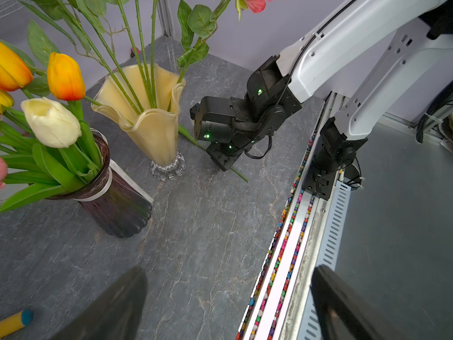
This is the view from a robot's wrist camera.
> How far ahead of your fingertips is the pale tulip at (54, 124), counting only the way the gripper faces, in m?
0.093 metres
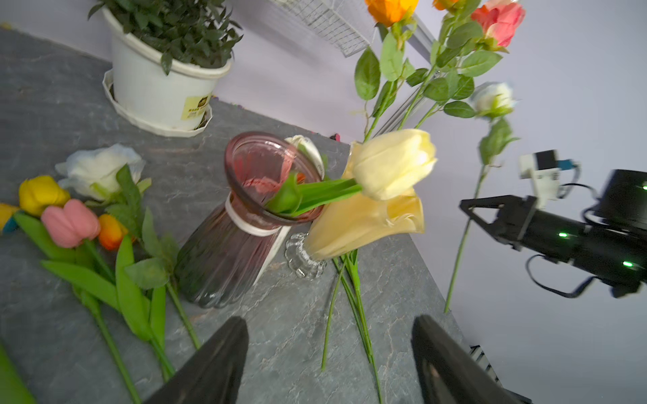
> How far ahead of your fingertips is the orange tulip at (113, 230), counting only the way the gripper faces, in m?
0.154 metres
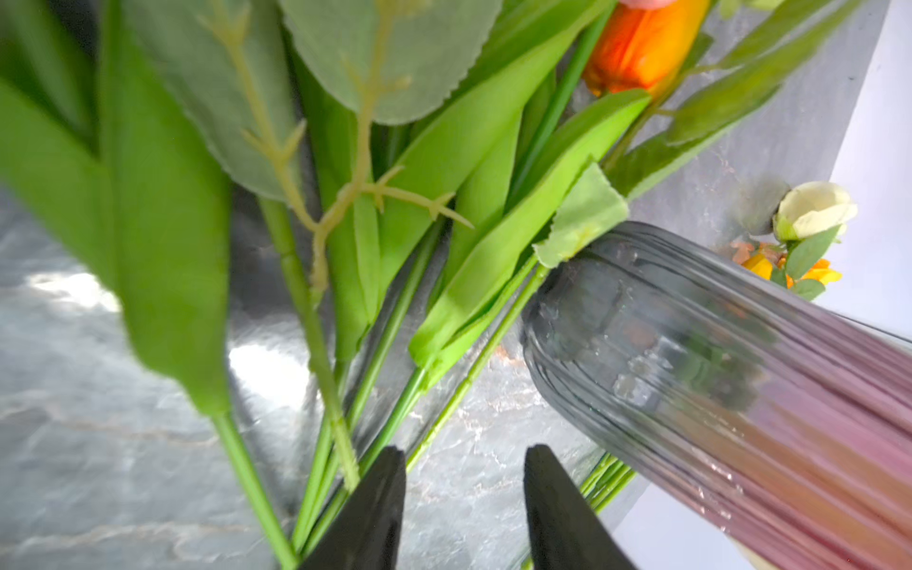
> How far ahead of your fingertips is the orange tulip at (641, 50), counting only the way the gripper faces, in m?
0.054 metres
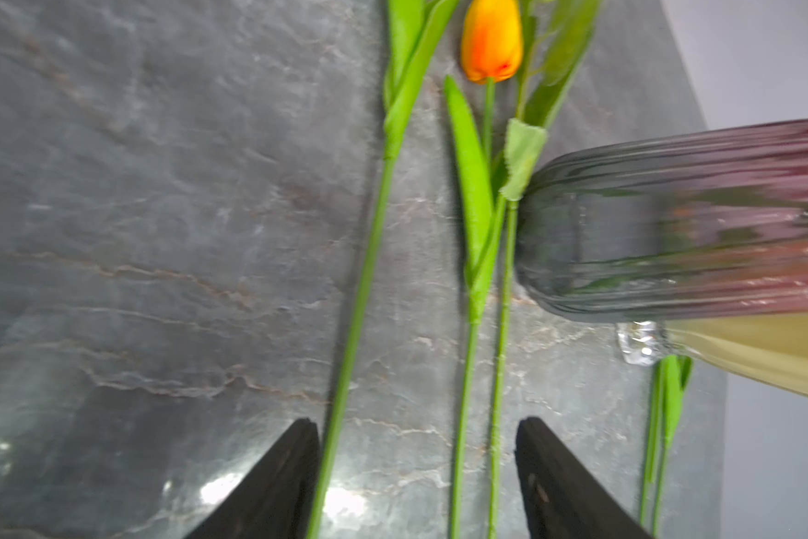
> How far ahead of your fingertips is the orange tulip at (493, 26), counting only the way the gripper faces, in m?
0.128 metres
